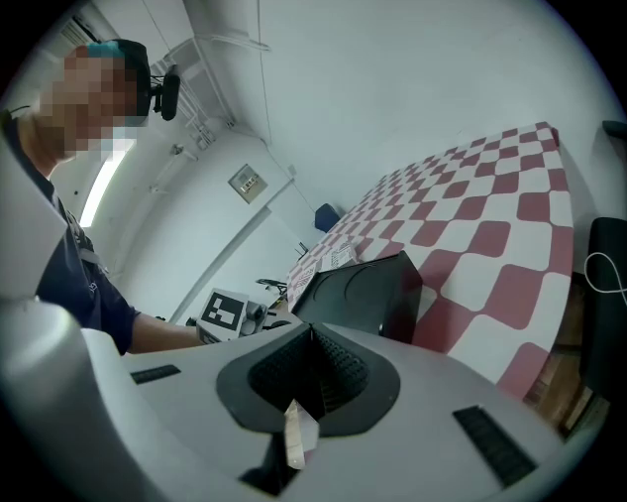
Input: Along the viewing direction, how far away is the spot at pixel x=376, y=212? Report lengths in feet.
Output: 2.0 feet
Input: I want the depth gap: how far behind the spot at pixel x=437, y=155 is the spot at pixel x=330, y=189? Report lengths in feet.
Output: 4.6 feet
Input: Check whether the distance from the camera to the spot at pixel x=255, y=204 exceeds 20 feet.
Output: no
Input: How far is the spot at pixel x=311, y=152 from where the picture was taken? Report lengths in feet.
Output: 4.9 feet
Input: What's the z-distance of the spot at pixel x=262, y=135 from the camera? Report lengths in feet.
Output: 6.5 feet
